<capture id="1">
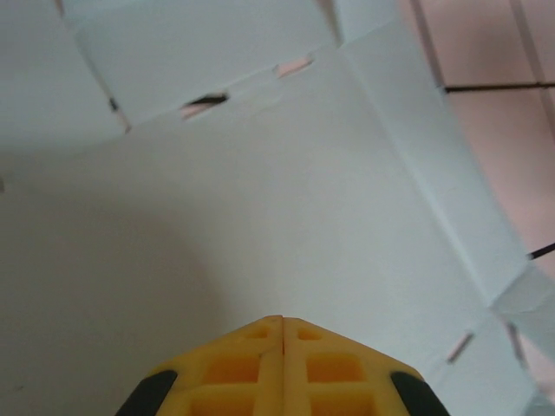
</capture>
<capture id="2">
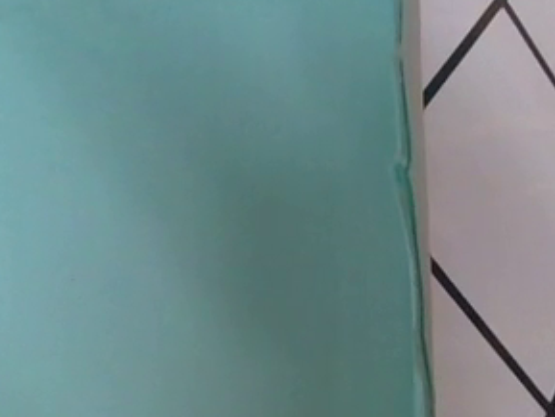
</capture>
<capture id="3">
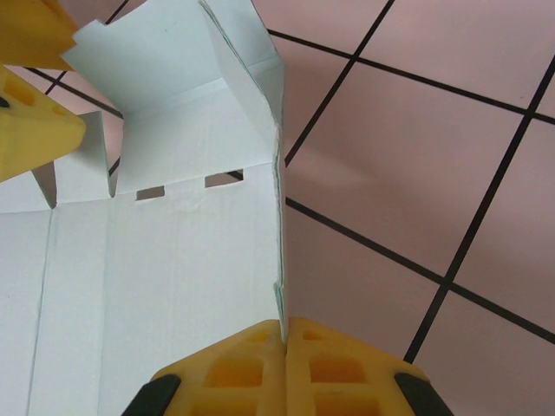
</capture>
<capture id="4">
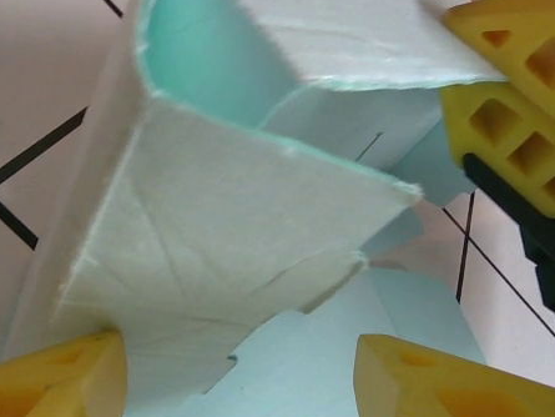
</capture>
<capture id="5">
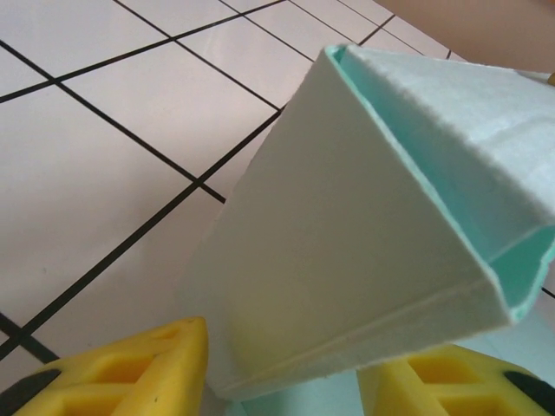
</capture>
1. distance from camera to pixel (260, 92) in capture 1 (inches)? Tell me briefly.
Maybe 5.4 inches.
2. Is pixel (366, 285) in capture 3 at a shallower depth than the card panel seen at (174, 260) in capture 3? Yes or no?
No.
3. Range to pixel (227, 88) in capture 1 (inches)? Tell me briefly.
5.2 inches from the camera.
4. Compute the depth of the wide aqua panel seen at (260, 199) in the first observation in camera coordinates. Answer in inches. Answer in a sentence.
That's 5.1 inches.
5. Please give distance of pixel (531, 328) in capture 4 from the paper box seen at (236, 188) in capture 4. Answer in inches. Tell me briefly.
About 12.7 inches.
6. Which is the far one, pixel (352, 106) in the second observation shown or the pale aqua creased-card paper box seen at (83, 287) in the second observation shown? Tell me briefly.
Pixel (352, 106) in the second observation shown, I'd say.
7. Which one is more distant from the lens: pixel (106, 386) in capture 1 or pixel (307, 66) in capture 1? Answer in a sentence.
Pixel (307, 66) in capture 1 is deeper.
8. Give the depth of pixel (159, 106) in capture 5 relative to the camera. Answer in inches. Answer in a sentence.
It's 8.2 inches away.
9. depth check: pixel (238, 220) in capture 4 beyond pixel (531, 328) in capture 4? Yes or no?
No.
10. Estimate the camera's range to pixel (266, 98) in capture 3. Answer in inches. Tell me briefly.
Looks like 5.5 inches.
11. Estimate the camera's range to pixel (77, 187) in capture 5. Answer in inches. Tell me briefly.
6.1 inches from the camera.
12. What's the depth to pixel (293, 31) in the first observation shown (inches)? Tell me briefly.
Estimated at 5.9 inches.
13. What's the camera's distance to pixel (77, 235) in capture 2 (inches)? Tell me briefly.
6.6 inches.
